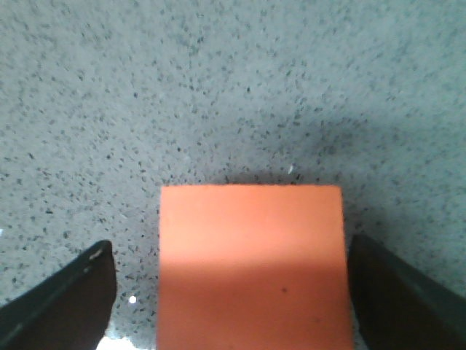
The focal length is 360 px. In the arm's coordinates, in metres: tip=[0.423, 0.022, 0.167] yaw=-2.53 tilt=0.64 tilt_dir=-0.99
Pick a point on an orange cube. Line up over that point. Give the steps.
Orange cube: at (251, 263)
Going straight down, the gripper lands at: (239, 265)
Error right in the picture ≈ 0.003 m
Error up in the picture ≈ 0.000 m
Picture right, in the arm's axes = (cos(yaw), sin(yaw)) = (cos(-2.53), sin(-2.53)) = (-0.819, -0.574)
Picture up, in the arm's axes = (-sin(yaw), cos(yaw)) = (0.574, -0.819)
Move = error right · picture right + error up · picture up = 0.003 · (-0.819, -0.574) + 0.000 · (0.574, -0.819) = (-0.002, -0.002) m
New position = tip + move = (0.423, 0.022) + (-0.002, -0.002) = (0.421, 0.020) m
Length of the move = √((-0.002)² + (-0.002)²) = 0.003 m
Lined up to begin with (within 0.02 m)? 0.003 < 0.02, so yes
